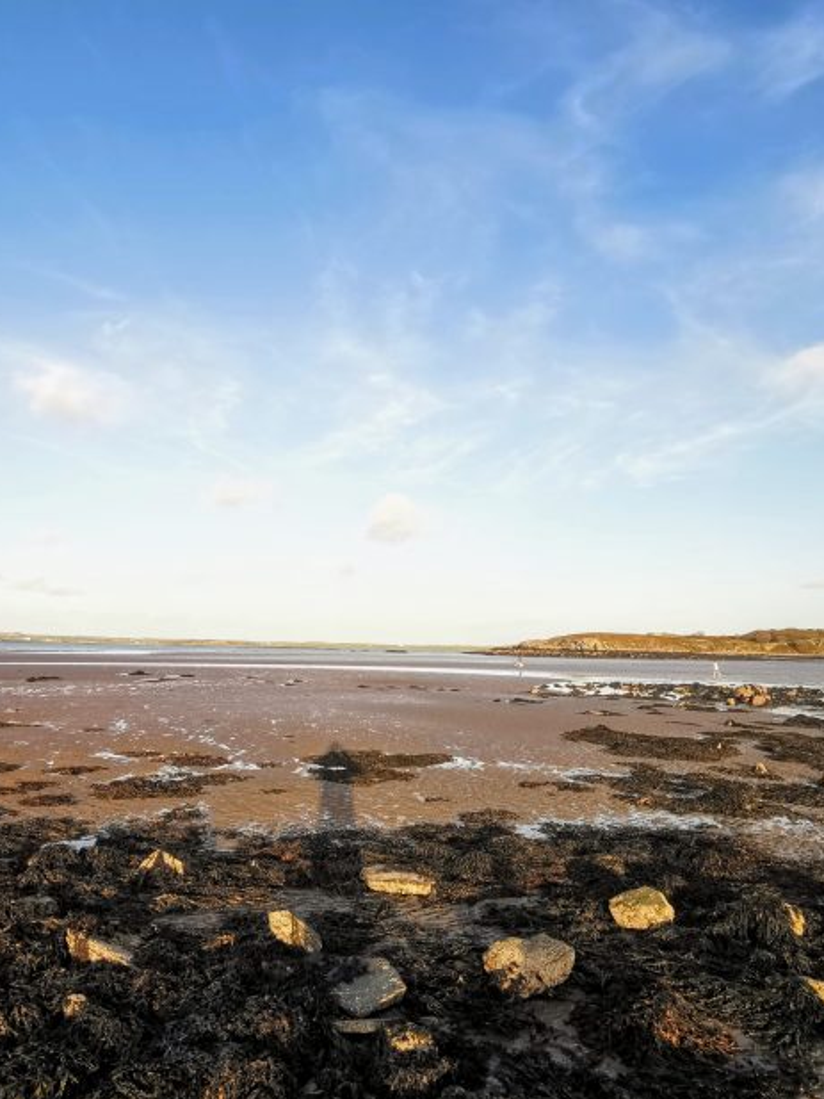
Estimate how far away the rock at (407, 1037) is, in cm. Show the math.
Edges: (386, 1043), (433, 1037)
Physical size ≈ 27.7 cm
Size in pixels = sqrt((433 - 386)^2 + (1043 - 1037)^2) = 47 px
Focal length ≈ 710 px
Depth = focal length * physical size / size in pixels = 710 * 27.7 / 47 = 418.4 cm
